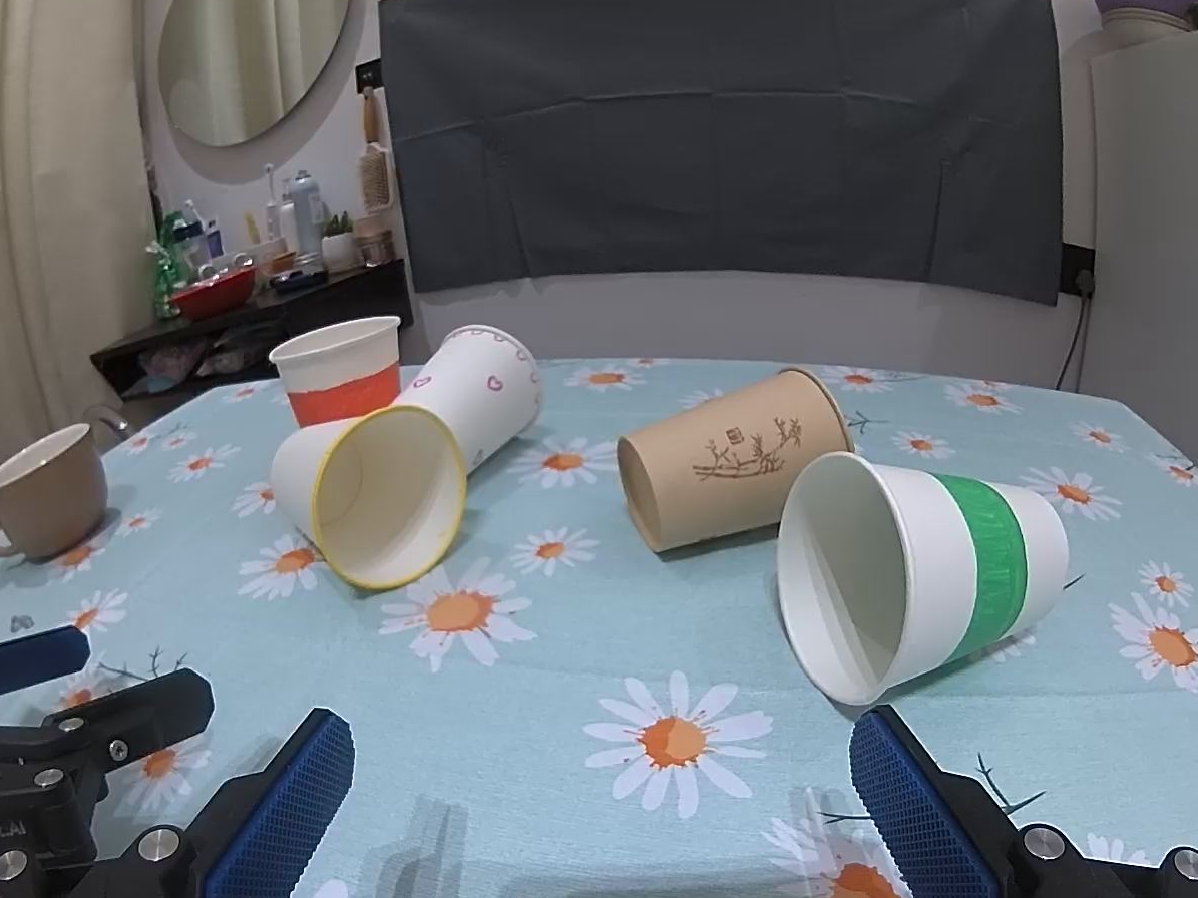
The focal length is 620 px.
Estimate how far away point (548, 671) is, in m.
0.209
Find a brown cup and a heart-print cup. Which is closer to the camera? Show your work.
Brown cup: at (710, 473), depth ~ 23.5 cm
Heart-print cup: at (482, 378), depth ~ 32.3 cm
Depths: 23.5 < 32.3
Closer: brown cup
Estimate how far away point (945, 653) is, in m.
0.160
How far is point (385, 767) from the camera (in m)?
0.175
